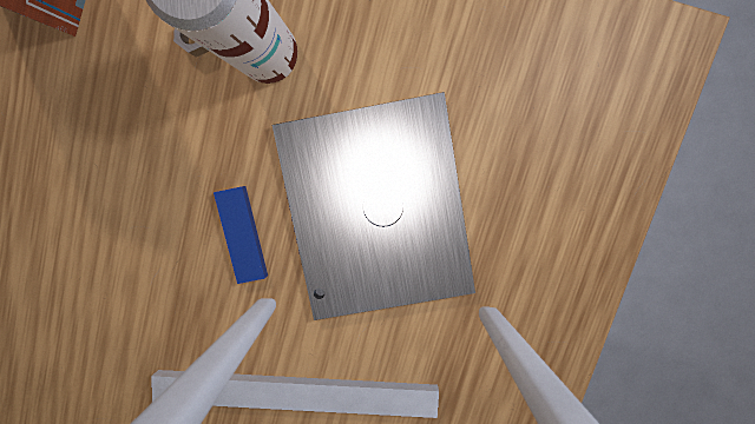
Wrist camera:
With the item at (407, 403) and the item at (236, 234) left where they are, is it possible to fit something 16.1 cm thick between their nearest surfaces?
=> No.
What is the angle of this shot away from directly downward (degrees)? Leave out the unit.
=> 7
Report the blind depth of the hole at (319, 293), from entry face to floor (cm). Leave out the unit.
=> 0.9
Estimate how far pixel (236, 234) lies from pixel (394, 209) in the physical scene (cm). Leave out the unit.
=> 14.6
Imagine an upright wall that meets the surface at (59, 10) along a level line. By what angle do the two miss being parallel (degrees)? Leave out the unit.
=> 0
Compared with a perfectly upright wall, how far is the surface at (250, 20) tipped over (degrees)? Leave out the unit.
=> 0
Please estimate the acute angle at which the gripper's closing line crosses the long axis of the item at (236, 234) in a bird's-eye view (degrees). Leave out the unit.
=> 76
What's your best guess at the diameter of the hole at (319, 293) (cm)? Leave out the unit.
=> 1.0
